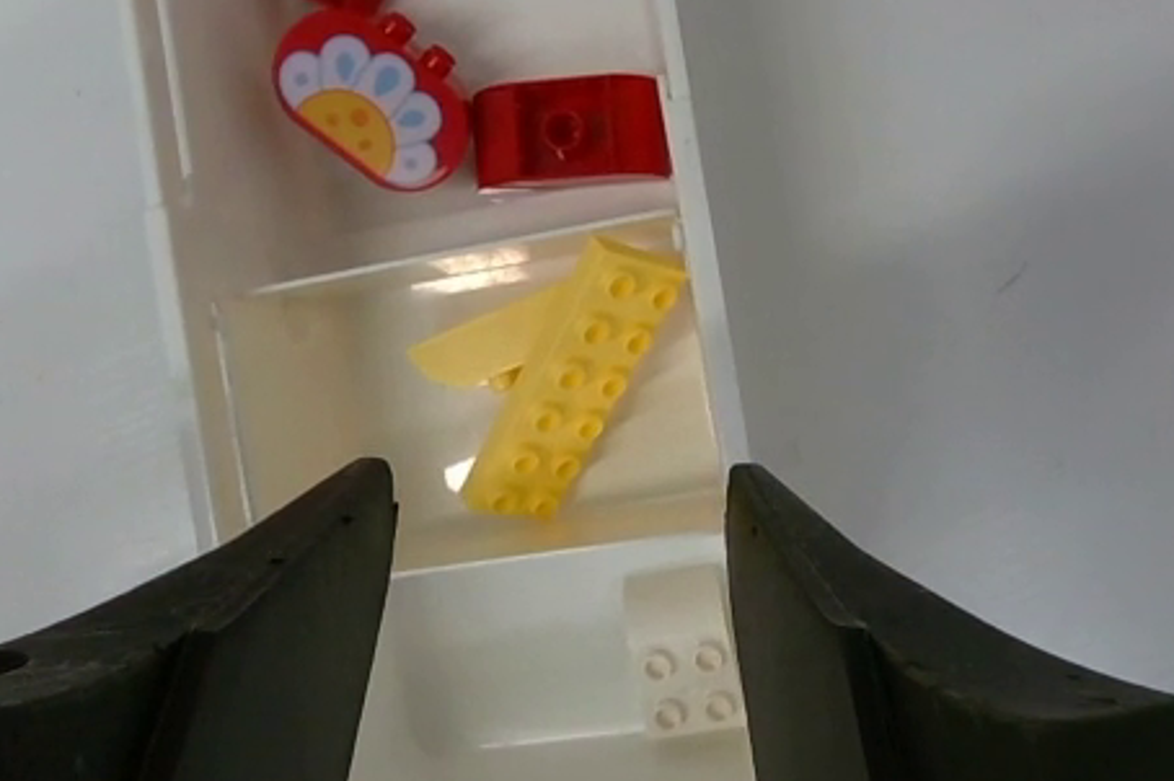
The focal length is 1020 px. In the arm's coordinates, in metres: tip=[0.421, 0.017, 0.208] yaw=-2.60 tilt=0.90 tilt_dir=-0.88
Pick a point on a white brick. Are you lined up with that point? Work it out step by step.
White brick: at (681, 655)
Spot straight below the gripper: (682, 427)
Offset right in the image ~ 0.002 m
Offset up in the image ~ -0.071 m
Image right, in the arm's axes = (cos(yaw), sin(yaw)) = (cos(-2.60), sin(-2.60)) = (-0.857, -0.516)
Image up, in the arm's axes = (-sin(yaw), cos(yaw)) = (0.516, -0.857)
Move = offset right * image right + offset up * image up = 0.002 * (-0.857, -0.516) + (-0.071) * (0.516, -0.857) = (-0.038, 0.060) m
Target = tip + move = (0.421, 0.017) + (-0.038, 0.060) = (0.383, 0.077) m
Distance to move = sqrt((-0.038)**2 + 0.060**2) = 0.071 m
Lined up (within 0.02 m)? 0.071 >= 0.02, so no
